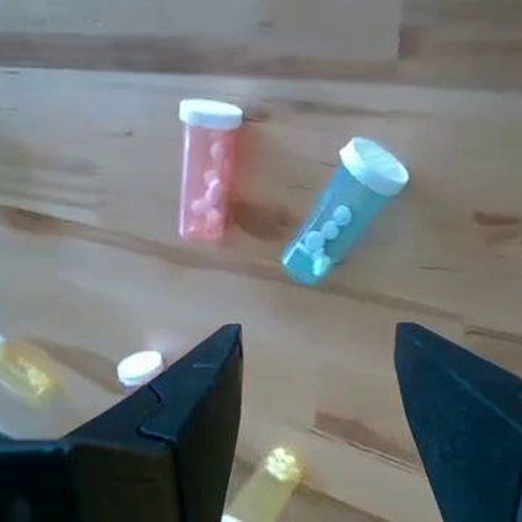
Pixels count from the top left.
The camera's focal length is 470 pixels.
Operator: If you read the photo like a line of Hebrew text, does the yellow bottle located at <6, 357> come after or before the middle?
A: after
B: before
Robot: A
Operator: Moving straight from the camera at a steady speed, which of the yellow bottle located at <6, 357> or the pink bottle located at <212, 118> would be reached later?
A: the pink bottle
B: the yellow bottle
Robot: B
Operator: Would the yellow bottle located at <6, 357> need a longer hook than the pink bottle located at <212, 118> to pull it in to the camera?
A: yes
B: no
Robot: A
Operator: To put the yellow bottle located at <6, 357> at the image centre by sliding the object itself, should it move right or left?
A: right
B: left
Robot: A
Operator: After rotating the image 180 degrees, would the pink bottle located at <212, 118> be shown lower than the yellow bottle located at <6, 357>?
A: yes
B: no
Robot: A
